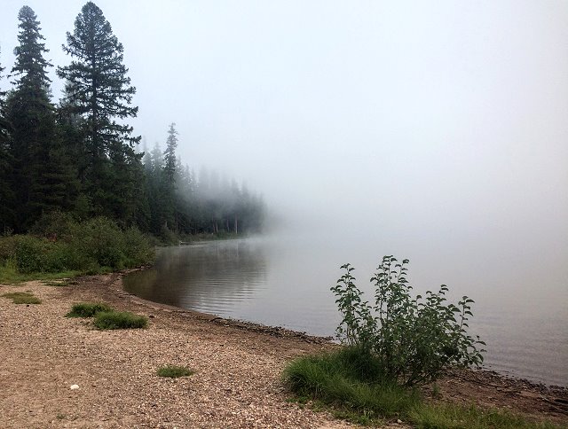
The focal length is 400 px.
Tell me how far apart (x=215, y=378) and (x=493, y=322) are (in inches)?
458

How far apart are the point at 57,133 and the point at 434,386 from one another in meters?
37.0

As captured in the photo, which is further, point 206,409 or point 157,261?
point 157,261

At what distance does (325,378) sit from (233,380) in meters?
1.53

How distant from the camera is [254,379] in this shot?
647cm

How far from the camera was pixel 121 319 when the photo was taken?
10344mm

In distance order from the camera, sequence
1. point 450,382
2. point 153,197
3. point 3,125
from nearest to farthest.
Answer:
point 450,382, point 3,125, point 153,197

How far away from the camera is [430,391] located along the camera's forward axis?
6.98 metres

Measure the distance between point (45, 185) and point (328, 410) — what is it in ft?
109

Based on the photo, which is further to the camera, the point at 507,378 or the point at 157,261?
the point at 157,261

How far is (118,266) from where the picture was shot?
89.5 feet

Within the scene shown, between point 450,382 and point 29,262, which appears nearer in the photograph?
point 450,382

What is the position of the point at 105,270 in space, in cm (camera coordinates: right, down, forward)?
(-1128, 355, 2542)

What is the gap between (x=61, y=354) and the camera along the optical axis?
7.64 metres

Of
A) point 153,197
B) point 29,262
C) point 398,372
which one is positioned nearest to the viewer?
point 398,372

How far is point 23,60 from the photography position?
3659cm

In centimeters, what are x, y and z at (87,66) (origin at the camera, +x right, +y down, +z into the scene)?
(-1756, -1320, 3600)

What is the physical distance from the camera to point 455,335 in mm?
5926

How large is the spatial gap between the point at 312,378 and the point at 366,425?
1.08 meters

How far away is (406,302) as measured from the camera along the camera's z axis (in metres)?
6.48

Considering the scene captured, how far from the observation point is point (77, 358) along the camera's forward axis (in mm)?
7387

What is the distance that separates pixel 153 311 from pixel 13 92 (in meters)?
37.5

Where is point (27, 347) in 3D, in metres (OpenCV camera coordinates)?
(-5.07, 2.64, 7.96)
